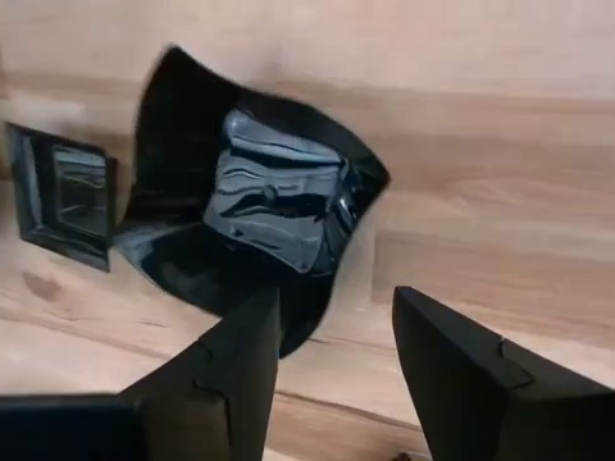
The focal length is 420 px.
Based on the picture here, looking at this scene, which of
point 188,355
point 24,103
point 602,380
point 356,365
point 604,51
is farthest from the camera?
point 24,103

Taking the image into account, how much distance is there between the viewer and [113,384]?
0.837ft

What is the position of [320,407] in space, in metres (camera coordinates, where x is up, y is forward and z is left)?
(-0.085, 0.199, -0.006)

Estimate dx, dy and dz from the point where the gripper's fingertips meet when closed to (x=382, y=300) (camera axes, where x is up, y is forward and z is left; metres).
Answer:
(-0.010, 0.061, -0.021)

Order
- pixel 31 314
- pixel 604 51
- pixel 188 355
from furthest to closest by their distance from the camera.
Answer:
pixel 31 314, pixel 604 51, pixel 188 355

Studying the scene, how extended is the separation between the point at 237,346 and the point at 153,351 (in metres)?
0.18

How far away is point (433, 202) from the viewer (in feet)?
0.49

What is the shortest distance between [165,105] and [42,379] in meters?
0.24

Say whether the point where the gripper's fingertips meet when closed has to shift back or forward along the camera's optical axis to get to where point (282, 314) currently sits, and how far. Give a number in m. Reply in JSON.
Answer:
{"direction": "forward", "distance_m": 0.041}

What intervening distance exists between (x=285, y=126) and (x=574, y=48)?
0.298 feet

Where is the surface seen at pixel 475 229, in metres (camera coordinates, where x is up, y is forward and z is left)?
(0.000, 0.148, -0.060)

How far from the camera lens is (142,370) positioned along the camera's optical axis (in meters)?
0.24

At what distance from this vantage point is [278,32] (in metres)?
0.15

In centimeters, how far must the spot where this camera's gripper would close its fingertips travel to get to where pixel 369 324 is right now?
7.2

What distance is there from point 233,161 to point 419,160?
0.07m

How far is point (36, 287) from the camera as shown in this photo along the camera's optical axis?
254mm

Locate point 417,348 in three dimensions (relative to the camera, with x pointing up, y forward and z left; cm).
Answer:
(-2.5, 8.9, -2.3)

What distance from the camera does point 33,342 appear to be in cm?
27.4

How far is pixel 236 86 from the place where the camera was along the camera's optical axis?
151 mm

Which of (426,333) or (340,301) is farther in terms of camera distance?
(340,301)

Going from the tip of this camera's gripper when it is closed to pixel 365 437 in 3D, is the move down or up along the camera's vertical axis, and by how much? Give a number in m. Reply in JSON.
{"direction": "down", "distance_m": 0.078}

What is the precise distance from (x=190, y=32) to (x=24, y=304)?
0.690 feet

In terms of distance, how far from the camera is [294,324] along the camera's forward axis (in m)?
0.15

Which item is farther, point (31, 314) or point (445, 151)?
point (31, 314)

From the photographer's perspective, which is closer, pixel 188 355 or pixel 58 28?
pixel 188 355

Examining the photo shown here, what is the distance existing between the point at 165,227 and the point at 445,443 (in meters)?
0.13

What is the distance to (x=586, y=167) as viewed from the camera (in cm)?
13.0
